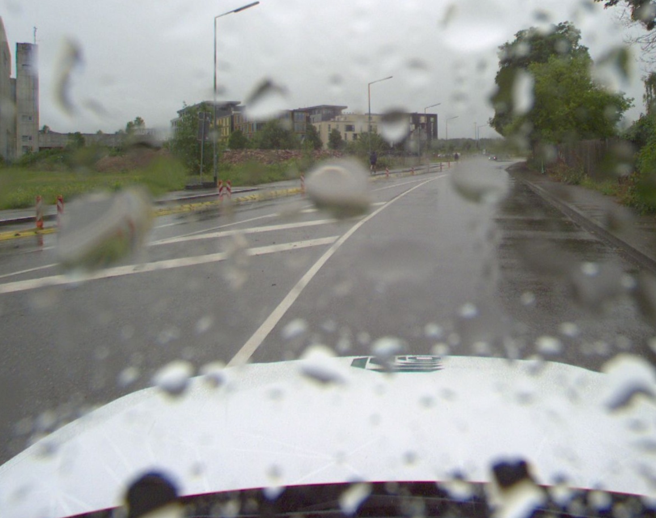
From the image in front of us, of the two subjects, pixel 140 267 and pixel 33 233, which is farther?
pixel 33 233

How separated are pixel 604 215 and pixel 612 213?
1.72 feet

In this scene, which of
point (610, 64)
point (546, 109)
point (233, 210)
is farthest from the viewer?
point (546, 109)

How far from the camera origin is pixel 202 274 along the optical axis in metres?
7.46

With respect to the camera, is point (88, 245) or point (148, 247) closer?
point (148, 247)

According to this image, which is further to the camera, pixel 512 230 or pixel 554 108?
pixel 554 108

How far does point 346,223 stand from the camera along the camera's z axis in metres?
12.1

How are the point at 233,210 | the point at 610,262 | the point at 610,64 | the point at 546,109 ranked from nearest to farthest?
the point at 610,262 → the point at 233,210 → the point at 610,64 → the point at 546,109

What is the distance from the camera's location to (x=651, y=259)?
7346 mm

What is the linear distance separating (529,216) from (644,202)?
2650 mm

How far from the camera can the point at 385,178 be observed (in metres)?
37.7

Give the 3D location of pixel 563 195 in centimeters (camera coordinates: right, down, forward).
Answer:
(799, -208, 1769)

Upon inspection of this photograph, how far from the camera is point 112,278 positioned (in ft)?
23.8

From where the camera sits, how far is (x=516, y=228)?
10896 millimetres

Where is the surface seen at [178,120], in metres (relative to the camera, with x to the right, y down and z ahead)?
(-10.28, -9.65, 38.90)

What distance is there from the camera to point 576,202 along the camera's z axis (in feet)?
49.0

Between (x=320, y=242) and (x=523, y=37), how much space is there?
143ft

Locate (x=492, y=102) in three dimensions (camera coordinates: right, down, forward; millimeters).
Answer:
(14769, -13555, 45975)

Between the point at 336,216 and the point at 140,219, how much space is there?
515cm

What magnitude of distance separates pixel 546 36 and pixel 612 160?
28.6 m

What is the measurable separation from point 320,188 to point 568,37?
3234 centimetres

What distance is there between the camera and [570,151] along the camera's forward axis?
28.3m

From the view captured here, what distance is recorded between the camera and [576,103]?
110ft
